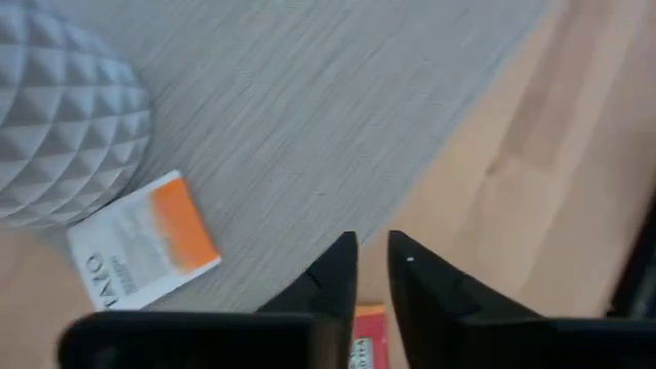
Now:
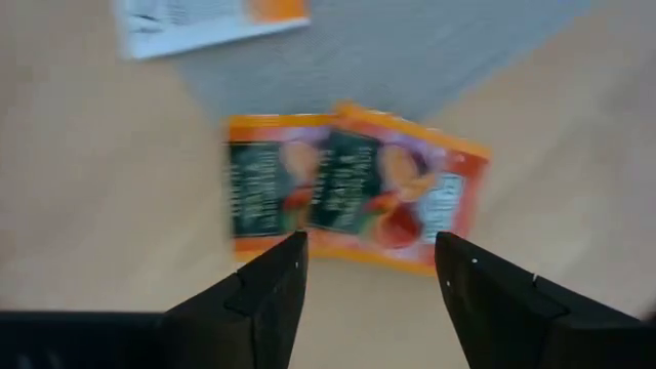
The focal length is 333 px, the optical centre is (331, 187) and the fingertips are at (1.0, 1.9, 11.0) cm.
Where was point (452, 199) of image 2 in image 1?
[365, 359]
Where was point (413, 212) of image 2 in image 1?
out of view
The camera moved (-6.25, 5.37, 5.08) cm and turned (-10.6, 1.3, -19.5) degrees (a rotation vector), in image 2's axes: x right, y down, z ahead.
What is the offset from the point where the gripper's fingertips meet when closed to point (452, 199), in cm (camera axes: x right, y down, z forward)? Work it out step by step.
In image 1: (365, 359)
Lens distortion: small
Without the rotation = (365, 359) rotated by (10.6, -1.3, 19.5) degrees = (310, 288)
Shift in x = 310 − 452 = -142 px
Pixels from centre = 310 − 331 = -21 px
Depth = (focal length × move right − pixels from centre × move ahead) ÷ shift = (333 × (-6.25) − (-21) × 5.08) ÷ (-142) = (-2081.25 − (-106.68)) ÷ (-142) = -1974.57 ÷ (-142) = 13.9 cm
Right of the camera = (x − centre x) × depth ÷ focal length = (452 − 331) × 13.9 ÷ 333 = 5.1 cm
Down from the camera = (y − centre y) × depth ÷ focal length = (199 − 187) × 13.9 ÷ 333 = 0.5 cm
Offset = (right, down, depth) − fingertips = (5.1, 0.5, 13.9) − (1.0, 1.9, 11.0) = (4.1, -1.4, 2.9) cm
Is that point where the fingertips would close? no
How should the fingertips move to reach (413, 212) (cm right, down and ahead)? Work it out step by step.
In image 1: out of view, so can't triangulate
Depth by eye ≈ 14.0 cm
Right of the camera = (x − centre x) × depth ÷ focal length = (413 − 331) × 14.0 ÷ 333 = 3.4 cm
Down from the camera = (y − centre y) × depth ÷ focal length = (212 − 187) × 14.0 ÷ 333 = 1.1 cm
Offset = (right, down, depth) − fingertips = (3.4, 1.1, 14.0) − (1.0, 1.9, 11.0) = (2.4, -0.8, 3.0) cm
Is that point where the fingertips would close? no
